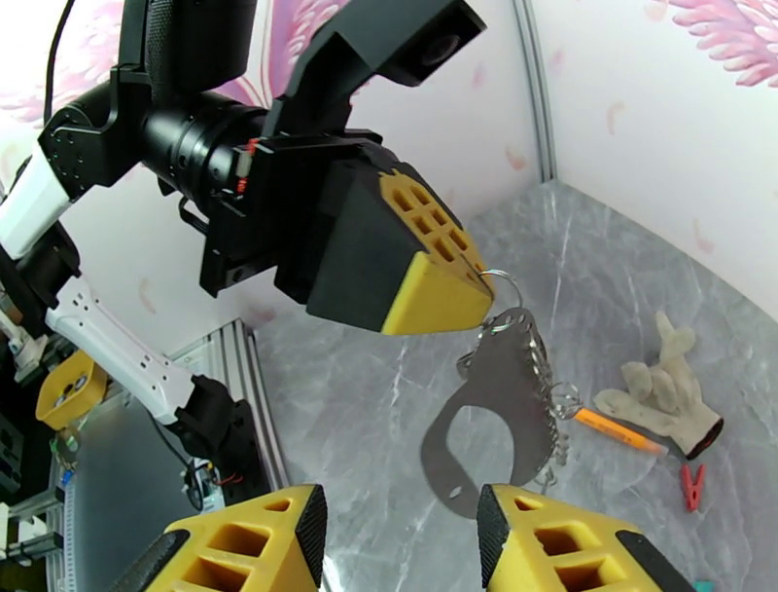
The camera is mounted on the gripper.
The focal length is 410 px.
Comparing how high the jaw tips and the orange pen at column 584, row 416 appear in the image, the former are lower.
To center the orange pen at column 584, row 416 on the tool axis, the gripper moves 21 cm to the right and 23 cm down.
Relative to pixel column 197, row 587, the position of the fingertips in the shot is higher.
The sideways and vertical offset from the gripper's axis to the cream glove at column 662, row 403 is 30 cm to the right and 20 cm down.
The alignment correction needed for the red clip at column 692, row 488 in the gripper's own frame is 31 cm to the right and 23 cm down.
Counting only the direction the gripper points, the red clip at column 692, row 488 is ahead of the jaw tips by 12 cm.
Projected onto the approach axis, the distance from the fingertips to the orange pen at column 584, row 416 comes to 26 cm.
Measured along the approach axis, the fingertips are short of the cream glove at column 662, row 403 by 23 cm.
